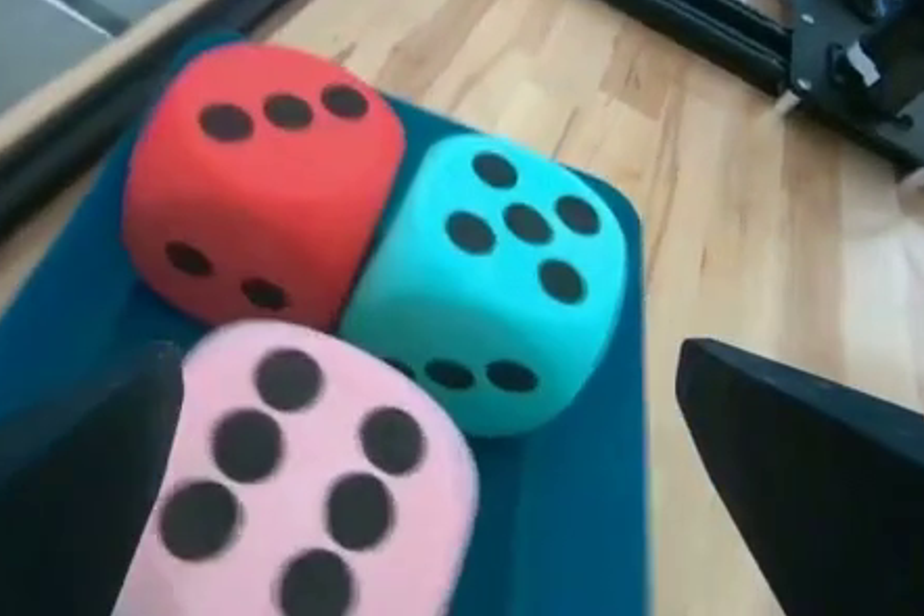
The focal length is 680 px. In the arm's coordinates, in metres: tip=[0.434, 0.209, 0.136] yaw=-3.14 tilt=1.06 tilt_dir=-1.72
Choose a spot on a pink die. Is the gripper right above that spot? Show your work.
Pink die: pixel (316, 506)
Where the gripper would land: (354, 494)
Gap right in the image: about -0.009 m
Gap up in the image: about -0.004 m
Image right, in the arm's axes = (cos(yaw), sin(yaw)) = (cos(-3.14), sin(-3.14)) = (-1.000, -0.002)
Image up, in the arm's axes = (-sin(yaw), cos(yaw)) = (0.002, -1.000)
Move = gap right * image right + gap up * image up = -0.009 * (-1.000, -0.002) + (-0.004) * (0.002, -1.000) = (0.009, 0.004) m
Target = tip + move = (0.434, 0.209) + (0.009, 0.004) = (0.443, 0.213) m
Distance to move = sqrt(0.009^2 + 0.004^2) = 0.010 m
Lined up (within 0.02 m)? 0.010 < 0.02, so yes
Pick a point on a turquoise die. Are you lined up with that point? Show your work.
Turquoise die: pixel (483, 308)
Where the gripper would land: (354, 494)
Gap right in the image: about 0.039 m
Gap up in the image: about 0.061 m
Image right, in the arm's axes = (cos(yaw), sin(yaw)) = (cos(-3.14), sin(-3.14)) = (-1.000, -0.002)
Image up, in the arm's axes = (-sin(yaw), cos(yaw)) = (0.002, -1.000)
Move = gap right * image right + gap up * image up = 0.039 * (-1.000, -0.002) + 0.061 * (0.002, -1.000) = (-0.039, -0.061) m
Target = tip + move = (0.434, 0.209) + (-0.039, -0.061) = (0.395, 0.148) m
Distance to move = sqrt((-0.039)^2 + (-0.061)^2) = 0.072 m
Lined up (within 0.02 m)? 0.072 >= 0.02, so no
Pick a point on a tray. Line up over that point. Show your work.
Tray: pixel (557, 556)
Where the gripper would land: (354, 494)
Gap right in the image: about 0.084 m
Gap up in the image: about 0.008 m (measured parallel to the ground, though from here the point appears below the landing spot)
Image right, in the arm's axes = (cos(yaw), sin(yaw)) = (cos(-3.14), sin(-3.14)) = (-1.000, -0.002)
Image up, in the arm's axes = (-sin(yaw), cos(yaw)) = (0.002, -1.000)
Move = gap right * image right + gap up * image up = 0.084 * (-1.000, -0.002) + 0.008 * (0.002, -1.000) = (-0.084, -0.008) m
Target = tip + move = (0.434, 0.209) + (-0.084, -0.008) = (0.350, 0.201) m
Distance to move = sqrt((-0.084)^2 + (-0.008)^2) = 0.084 m
Lined up before the move (within 0.02 m)? 0.084 >= 0.02, so no
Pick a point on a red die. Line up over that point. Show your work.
Red die: pixel (270, 149)
Where the gripper would land: (354, 494)
Gap right in the image: about -0.030 m
Gap up in the image: about 0.100 m
Image right, in the arm's axes = (cos(yaw), sin(yaw)) = (cos(-3.14), sin(-3.14)) = (-1.000, -0.002)
Image up, in the arm's axes = (-sin(yaw), cos(yaw)) = (0.002, -1.000)
Move = gap right * image right + gap up * image up = -0.030 * (-1.000, -0.002) + 0.100 * (0.002, -1.000) = (0.030, -0.100) m
Target = tip + move = (0.434, 0.209) + (0.030, -0.100) = (0.464, 0.109) m
Distance to move = sqrt(0.030^2 + (-0.100)^2) = 0.104 m
Lined up before the move (within 0.02 m)? 0.104 >= 0.02, so no
